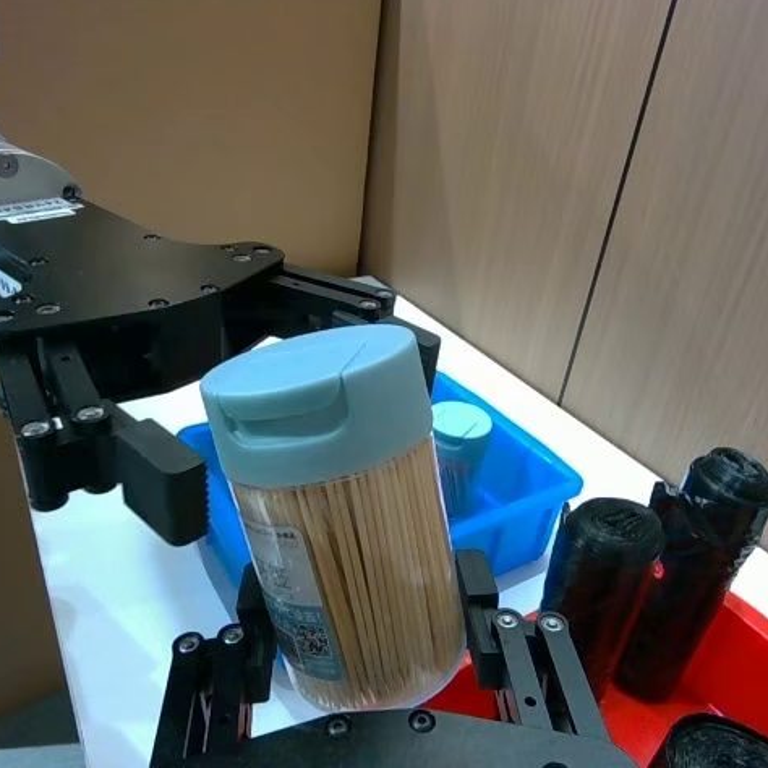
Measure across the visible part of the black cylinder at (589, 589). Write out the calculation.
Real size ≈ 3.9 cm
Edge pixels: (548, 572), (638, 609)
Size in the image = sqrt((638 - 548)^2 + (609 - 572)^2) = 97 px
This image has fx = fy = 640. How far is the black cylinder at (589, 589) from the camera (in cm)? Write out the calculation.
Distance = focal length * real size / size in the image = 640 * 3.9 / 97 = 25.7 cm
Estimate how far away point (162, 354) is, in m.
0.17
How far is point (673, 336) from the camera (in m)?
0.54
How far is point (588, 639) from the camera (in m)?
0.28
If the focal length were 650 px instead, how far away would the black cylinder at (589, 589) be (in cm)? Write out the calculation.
Distance = focal length * real size / size in the image = 650 * 3.9 / 97 = 26.1 cm
